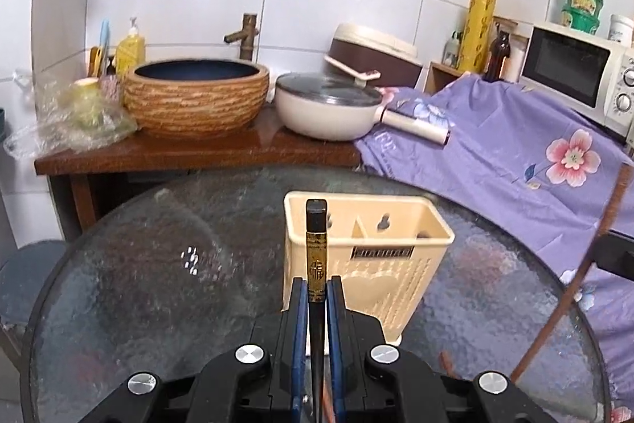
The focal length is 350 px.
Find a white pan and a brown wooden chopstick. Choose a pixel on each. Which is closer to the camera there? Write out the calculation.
White pan: pixel (320, 107), depth ≈ 79.3 cm
Brown wooden chopstick: pixel (609, 210), depth ≈ 13.2 cm
Comparison: 13.2 < 79.3
Closer to the camera: brown wooden chopstick
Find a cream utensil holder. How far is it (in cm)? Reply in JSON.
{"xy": [387, 244], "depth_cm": 27.5}
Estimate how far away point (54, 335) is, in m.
0.286
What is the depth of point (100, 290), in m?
0.361
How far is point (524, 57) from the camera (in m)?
0.974
